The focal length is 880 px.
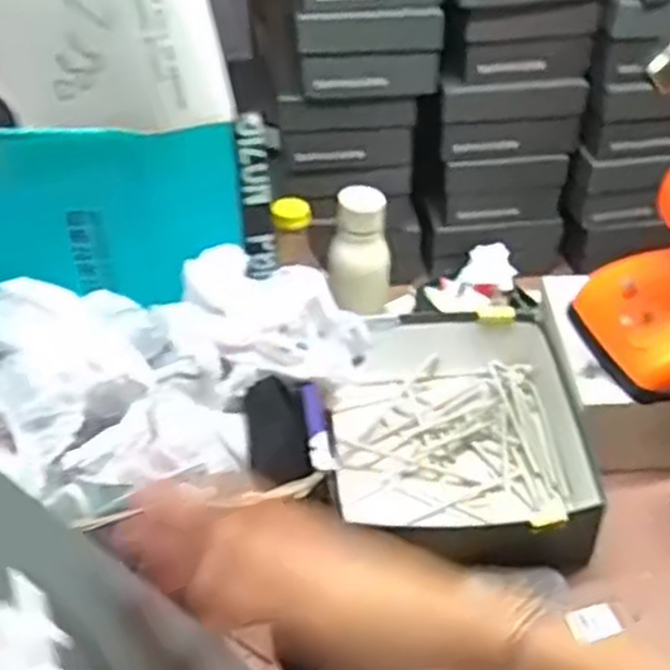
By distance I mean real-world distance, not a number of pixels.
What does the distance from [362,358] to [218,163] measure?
0.296 metres

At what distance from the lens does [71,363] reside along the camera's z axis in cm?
83.3

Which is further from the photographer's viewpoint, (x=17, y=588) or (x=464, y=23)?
(x=464, y=23)

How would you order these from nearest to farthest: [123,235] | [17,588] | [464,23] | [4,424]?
[17,588]
[4,424]
[123,235]
[464,23]

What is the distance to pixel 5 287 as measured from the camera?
0.840 m

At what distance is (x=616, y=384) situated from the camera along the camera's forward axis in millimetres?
897

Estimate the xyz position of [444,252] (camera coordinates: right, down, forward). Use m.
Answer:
(0.147, -0.109, 1.186)

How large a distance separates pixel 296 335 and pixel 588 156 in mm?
488

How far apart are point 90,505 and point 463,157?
0.641 metres

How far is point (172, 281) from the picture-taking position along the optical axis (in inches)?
37.56

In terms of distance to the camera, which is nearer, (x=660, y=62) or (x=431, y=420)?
(x=660, y=62)

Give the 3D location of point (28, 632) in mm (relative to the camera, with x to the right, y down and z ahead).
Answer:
(-120, 117, 348)

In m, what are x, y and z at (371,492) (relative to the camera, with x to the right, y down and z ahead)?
(0.038, 0.166, 0.916)

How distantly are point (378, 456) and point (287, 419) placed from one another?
0.132 meters

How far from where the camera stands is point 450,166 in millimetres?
1131

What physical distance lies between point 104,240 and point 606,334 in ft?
1.723

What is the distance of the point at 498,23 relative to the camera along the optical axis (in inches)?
40.21

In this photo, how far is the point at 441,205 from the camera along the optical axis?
1165 millimetres

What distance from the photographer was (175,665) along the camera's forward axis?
1.360 feet

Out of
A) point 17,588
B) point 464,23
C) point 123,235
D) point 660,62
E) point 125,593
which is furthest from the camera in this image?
point 464,23

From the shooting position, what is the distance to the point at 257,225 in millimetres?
960

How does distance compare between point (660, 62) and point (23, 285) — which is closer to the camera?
point (660, 62)

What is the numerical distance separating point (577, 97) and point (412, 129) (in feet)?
0.663
